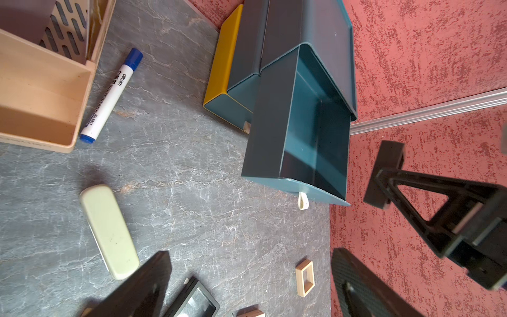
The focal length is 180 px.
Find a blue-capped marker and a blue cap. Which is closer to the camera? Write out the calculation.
Blue-capped marker: at (90, 131), depth: about 21.6 cm
Blue cap: at (134, 57), depth: about 26.1 cm
Compare the depths: 21.6 < 26.1
Closer: blue-capped marker
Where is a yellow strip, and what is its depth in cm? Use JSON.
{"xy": [224, 53], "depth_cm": 34.1}
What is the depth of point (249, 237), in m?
0.403
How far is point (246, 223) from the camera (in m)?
0.401
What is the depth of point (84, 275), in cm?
20.9
